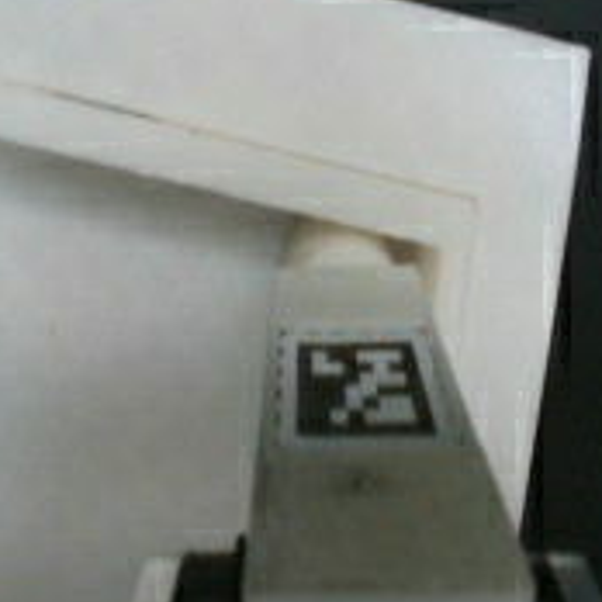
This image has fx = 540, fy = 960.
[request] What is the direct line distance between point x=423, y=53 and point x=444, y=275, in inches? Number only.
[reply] 1.1
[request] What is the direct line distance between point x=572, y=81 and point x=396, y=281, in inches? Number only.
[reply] 1.7
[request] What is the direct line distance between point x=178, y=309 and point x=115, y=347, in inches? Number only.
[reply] 0.7
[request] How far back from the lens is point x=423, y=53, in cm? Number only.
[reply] 11.1
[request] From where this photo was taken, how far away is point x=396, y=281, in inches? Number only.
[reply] 4.4
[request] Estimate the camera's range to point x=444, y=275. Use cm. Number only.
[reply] 11.9
